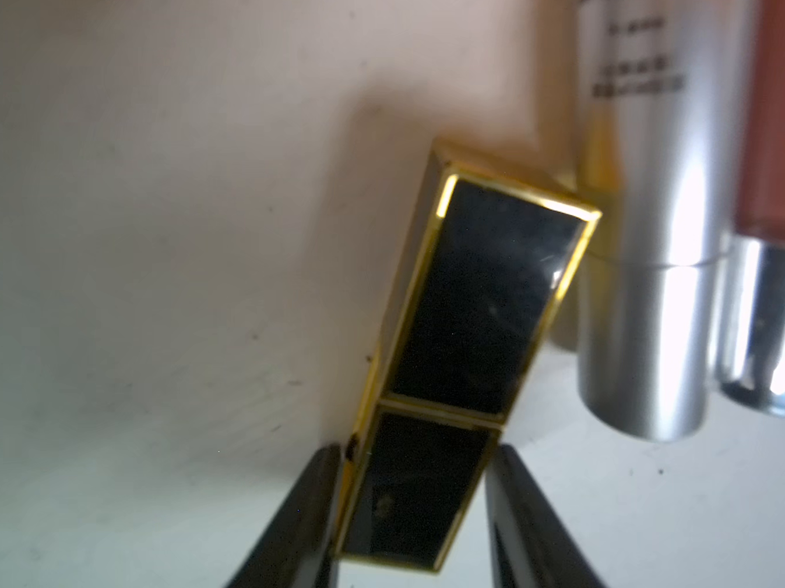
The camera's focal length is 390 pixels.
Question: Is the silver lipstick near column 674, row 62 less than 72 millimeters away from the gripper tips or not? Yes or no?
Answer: No.

